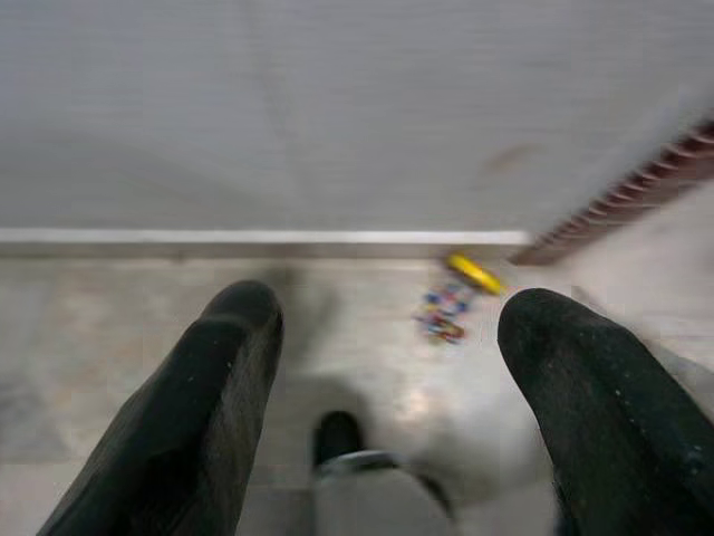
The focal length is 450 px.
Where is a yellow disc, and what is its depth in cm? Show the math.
Location: (460, 262)
Endpoints: (450, 257), (501, 290)
Apparent size = √((501 − 450)² + (290 − 257)²) = 61 px
Physical size ≈ 8.0 cm
Distance = focal length × physical size / apparent size = 450 × 8.0 / 61 = 59.0 cm
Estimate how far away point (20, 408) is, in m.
0.65
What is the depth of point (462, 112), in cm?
30.5
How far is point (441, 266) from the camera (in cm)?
68.5
